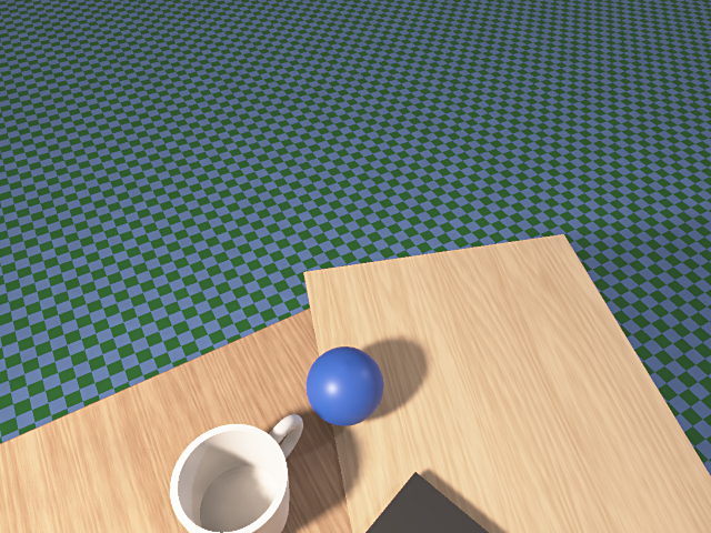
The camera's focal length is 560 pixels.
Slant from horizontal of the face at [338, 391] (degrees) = 38
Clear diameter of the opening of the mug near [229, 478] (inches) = 2.7
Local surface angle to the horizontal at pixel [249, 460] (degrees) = 85
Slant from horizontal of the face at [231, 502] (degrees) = 0
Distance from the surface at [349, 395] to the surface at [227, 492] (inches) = 4.7
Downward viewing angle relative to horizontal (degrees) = 50
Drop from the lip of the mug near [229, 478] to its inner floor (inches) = 2.3
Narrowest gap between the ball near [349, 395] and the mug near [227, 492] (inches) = 0.6
